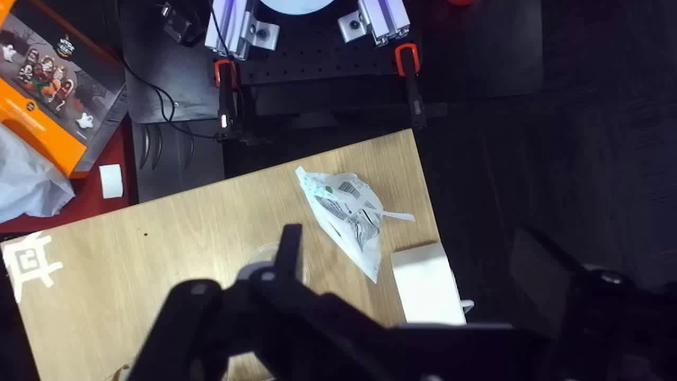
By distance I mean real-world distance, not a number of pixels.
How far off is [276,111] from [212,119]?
3.89 inches

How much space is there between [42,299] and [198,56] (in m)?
0.503

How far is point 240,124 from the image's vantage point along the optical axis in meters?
0.566

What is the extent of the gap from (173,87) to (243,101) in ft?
0.366

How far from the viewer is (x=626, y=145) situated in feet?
4.040

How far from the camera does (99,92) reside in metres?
0.787

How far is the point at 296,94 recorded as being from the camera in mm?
575

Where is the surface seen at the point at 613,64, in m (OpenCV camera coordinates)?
(0.859, -0.402, 1.218)

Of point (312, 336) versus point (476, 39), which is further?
point (476, 39)

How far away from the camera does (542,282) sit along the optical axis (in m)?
0.139

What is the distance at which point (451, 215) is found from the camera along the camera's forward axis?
1321 millimetres

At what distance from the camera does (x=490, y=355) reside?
8.6 cm

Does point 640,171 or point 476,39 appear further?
point 640,171

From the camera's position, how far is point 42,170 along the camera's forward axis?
0.773 meters

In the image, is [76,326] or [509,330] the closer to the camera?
[509,330]

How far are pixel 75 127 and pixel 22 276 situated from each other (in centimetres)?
30.6

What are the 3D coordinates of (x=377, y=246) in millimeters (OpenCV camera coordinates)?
(52, 73, 523)
